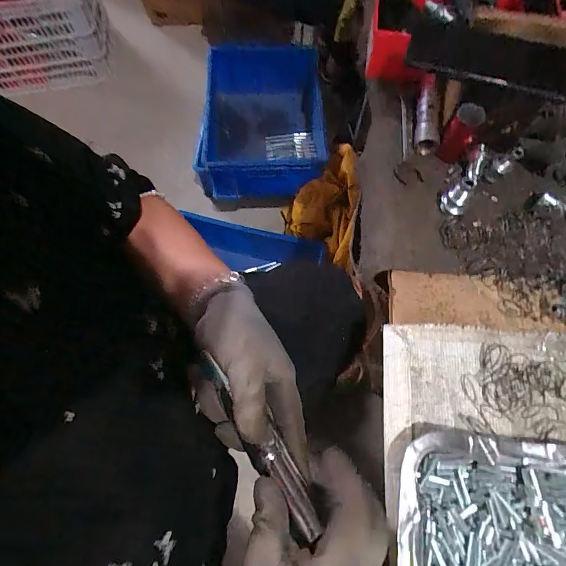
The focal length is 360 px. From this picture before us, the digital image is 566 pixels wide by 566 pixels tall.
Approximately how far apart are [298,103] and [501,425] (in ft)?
3.110

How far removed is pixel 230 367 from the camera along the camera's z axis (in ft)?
0.939

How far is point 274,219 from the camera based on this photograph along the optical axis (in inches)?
42.99

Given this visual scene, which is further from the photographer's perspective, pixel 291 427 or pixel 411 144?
pixel 411 144

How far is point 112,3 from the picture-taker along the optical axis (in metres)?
1.263

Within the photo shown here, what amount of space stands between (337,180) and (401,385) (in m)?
0.618

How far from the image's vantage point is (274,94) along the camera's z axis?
1.015 m

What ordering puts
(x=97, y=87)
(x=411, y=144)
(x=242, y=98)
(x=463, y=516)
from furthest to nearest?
1. (x=97, y=87)
2. (x=242, y=98)
3. (x=411, y=144)
4. (x=463, y=516)

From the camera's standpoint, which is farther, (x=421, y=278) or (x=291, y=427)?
(x=421, y=278)

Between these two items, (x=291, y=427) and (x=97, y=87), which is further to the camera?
(x=97, y=87)

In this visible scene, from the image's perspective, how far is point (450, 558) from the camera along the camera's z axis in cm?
27.1

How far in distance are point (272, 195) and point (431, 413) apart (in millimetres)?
712

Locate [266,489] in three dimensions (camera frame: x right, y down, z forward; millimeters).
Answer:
(-12, 143, 251)

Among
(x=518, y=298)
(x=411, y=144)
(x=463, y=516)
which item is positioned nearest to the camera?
(x=463, y=516)

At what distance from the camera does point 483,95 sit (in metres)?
0.379

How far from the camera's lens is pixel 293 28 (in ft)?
3.428

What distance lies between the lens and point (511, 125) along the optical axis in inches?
16.36

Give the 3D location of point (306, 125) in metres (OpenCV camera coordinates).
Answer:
(0.069, -0.464, 1.067)

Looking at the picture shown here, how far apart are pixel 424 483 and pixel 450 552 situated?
46 millimetres

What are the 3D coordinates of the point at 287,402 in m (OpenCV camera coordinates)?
(0.004, 0.097, 0.294)

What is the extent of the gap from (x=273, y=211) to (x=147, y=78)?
2.455 feet

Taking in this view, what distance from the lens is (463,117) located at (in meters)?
0.402

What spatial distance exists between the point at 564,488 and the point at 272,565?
0.255m
